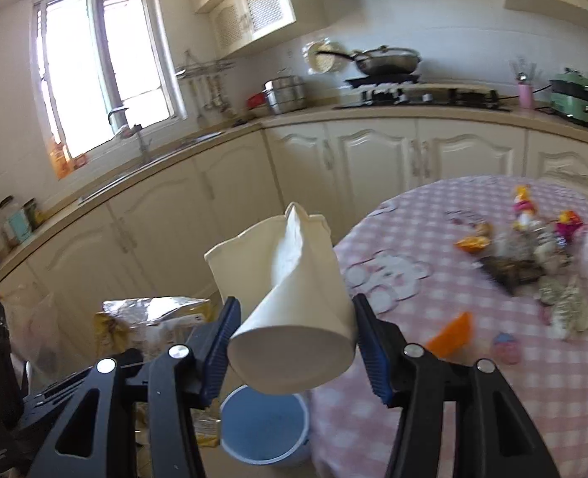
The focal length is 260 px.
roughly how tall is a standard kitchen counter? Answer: about 90 cm
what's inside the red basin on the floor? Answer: The basin on the floor is blue, not red, and it looks empty.
Checking: how far is the wrapper near (154, 321) from my camera right now? Answer: 179 millimetres
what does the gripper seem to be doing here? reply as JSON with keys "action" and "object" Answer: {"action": "holding", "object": "white item"}
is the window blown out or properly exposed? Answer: blown out
